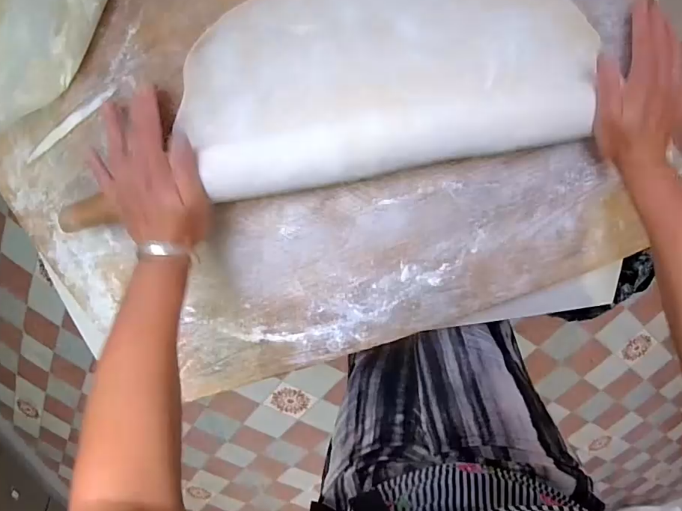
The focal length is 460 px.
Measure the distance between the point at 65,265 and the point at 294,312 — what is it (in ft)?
0.977

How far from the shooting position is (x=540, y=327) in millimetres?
1304

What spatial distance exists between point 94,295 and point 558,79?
56.9 cm

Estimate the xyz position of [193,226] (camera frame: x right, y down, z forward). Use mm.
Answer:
(-130, -26, 388)

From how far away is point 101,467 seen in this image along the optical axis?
274 millimetres

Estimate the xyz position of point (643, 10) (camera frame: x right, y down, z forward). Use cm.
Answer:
(26.5, -23.0, 30.7)

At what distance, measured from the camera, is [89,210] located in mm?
407

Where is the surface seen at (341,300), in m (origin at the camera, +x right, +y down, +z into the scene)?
(0.000, 0.050, 0.518)

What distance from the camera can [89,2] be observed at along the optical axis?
0.317 metres

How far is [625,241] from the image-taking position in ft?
1.557

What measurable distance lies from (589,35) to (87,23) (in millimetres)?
456

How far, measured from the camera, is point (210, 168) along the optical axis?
41.7 centimetres

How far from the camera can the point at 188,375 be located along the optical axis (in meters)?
0.588

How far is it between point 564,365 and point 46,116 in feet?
4.998

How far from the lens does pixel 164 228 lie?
37.6 cm

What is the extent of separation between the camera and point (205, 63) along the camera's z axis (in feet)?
1.232
